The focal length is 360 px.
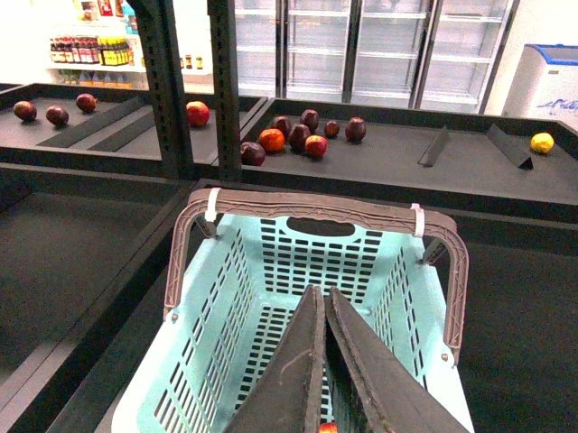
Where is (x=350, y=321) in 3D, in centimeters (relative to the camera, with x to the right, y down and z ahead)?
(1.5, 2.3, 8.3)

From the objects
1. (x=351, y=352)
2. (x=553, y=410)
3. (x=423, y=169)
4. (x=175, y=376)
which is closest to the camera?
(x=351, y=352)

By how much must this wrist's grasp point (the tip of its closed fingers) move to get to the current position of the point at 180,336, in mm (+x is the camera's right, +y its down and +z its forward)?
(-115, 92, 251)

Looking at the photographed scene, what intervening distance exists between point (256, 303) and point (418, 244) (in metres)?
0.292

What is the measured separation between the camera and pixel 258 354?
545 mm

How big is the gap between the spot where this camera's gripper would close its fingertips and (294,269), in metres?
0.507

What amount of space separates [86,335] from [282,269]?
303 millimetres

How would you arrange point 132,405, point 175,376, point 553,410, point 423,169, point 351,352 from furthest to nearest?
point 423,169 → point 553,410 → point 175,376 → point 132,405 → point 351,352

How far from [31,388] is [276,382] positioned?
50.4cm

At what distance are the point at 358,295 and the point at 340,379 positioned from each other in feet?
1.829

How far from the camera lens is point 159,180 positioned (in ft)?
2.954

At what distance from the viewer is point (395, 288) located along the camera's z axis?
0.518 meters

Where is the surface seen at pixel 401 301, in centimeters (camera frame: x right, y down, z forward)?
(15.1, 10.7, 47.7)

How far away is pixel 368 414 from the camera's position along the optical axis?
0.061m

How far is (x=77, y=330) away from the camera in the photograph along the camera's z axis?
1.638 ft

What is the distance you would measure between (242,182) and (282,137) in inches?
14.72

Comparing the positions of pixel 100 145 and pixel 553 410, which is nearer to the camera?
pixel 553 410

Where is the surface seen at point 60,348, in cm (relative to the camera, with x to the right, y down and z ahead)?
(-30.3, 17.0, 47.5)

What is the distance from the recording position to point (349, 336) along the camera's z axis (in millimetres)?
77

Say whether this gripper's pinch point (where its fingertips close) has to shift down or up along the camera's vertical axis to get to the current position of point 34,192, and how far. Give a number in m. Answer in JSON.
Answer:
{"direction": "up", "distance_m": 0.099}

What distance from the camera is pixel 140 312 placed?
60.1 centimetres

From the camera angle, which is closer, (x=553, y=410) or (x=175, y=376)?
(x=175, y=376)

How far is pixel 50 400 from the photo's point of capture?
43.8 cm

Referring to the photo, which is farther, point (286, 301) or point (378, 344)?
point (286, 301)

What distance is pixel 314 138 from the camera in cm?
124.2

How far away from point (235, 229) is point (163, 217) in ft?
1.010

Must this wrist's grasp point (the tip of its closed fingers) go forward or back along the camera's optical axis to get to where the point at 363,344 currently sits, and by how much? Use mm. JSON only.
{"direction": "back", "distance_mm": 28}
